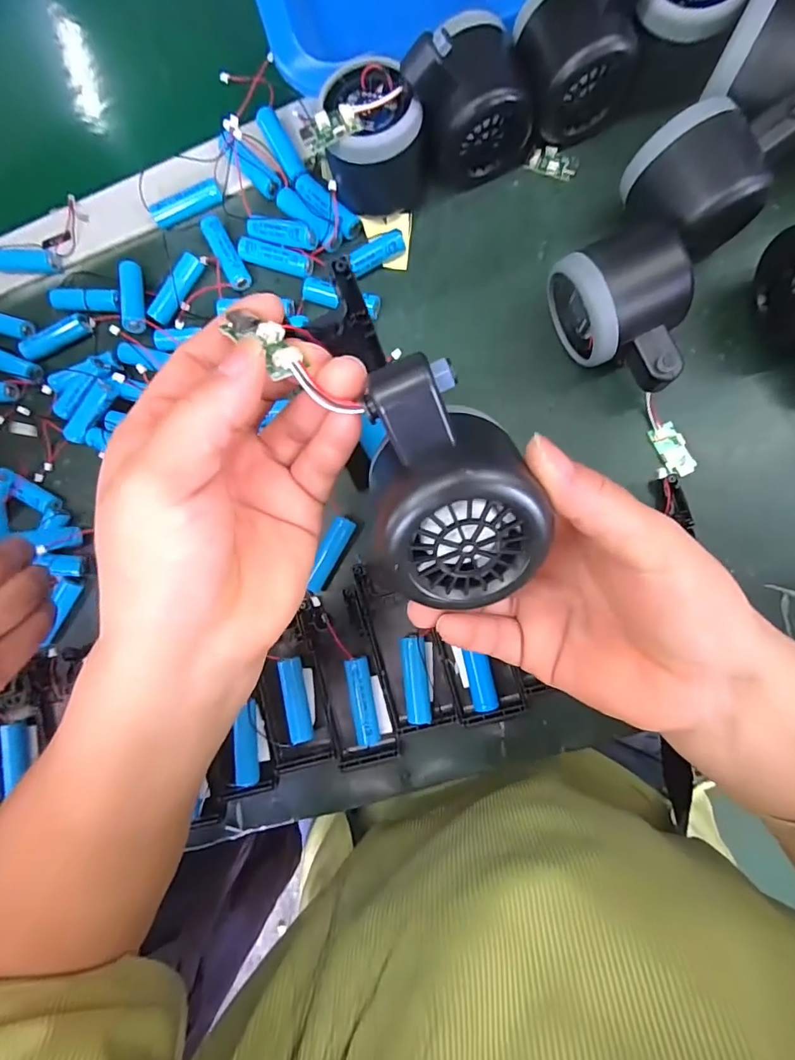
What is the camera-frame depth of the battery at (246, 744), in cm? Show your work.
Edge pixels: (245, 704), (247, 788)
Physical size parallel to the image plane ≈ 5.2 cm
Apparent size = sqrt((247 - 245)^2 + (788 - 704)^2) = 84 px
Focal length ≈ 490 px
Distance from the camera = focal length * physical size / apparent size = 490 * 5.2 / 84 = 30.3 cm
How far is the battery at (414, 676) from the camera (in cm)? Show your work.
Edge pixels: (412, 635), (420, 727)
Physical size parallel to the image plane ≈ 5.4 cm
Apparent size = sqrt((420 - 412)^2 + (727 - 635)^2) = 92 px
Distance from the camera = focal length * physical size / apparent size = 490 * 5.4 / 92 = 28.8 cm
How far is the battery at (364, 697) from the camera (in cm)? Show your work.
Edge pixels: (354, 658), (369, 748)
Physical size parallel to the image plane ≈ 5.4 cm
Apparent size = sqrt((369 - 354)^2 + (748 - 658)^2) = 91 px
Distance from the camera = focal length * physical size / apparent size = 490 * 5.4 / 91 = 29.1 cm
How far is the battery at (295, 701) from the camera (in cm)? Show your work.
Edge pixels: (288, 658), (303, 744)
Physical size parallel to the image plane ≈ 5.3 cm
Apparent size = sqrt((303 - 288)^2 + (744 - 658)^2) = 87 px
Distance from the camera = focal length * physical size / apparent size = 490 * 5.3 / 87 = 29.9 cm
